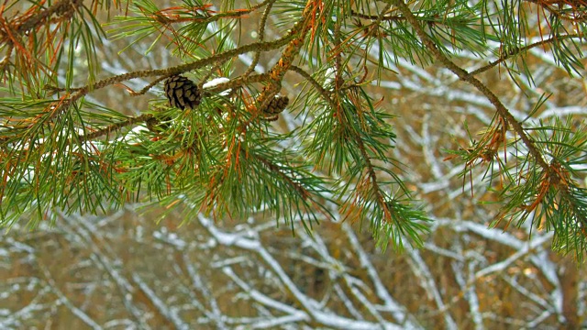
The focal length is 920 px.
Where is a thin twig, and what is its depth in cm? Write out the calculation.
Position in the image: (521, 51)
Endpoints: (469, 73), (577, 34)
Size in the image = sqrt((577 - 469)^2 + (73 - 34)^2) = 115 px
True size: about 12.0 cm
Distance = focal length * true size / size in the image = 920 * 12.0 / 115 = 96.0 cm
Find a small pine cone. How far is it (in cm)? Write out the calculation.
Position in the image: (182, 93)
Endpoints: (165, 81), (199, 104)
Size in the image = sqrt((199 - 165)^2 + (104 - 81)^2) = 41 px
True size: about 4.1 cm
Distance = focal length * true size / size in the image = 920 * 4.1 / 41 = 92.0 cm
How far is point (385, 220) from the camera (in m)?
1.14
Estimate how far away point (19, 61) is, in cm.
78.0
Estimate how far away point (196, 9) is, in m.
1.02
